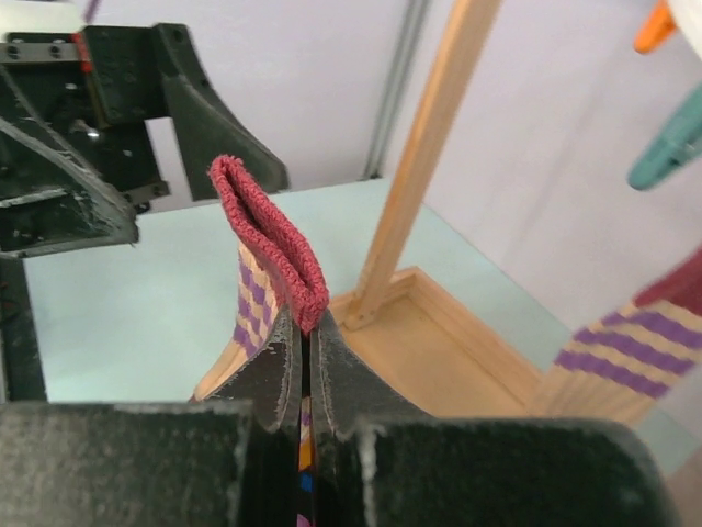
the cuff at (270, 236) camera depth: 13.3 cm.
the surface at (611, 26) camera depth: 62.2 cm.
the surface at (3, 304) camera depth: 55.8 cm.
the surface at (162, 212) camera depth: 82.9 cm.
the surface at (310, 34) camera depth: 79.0 cm.
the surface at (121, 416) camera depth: 3.2 cm.
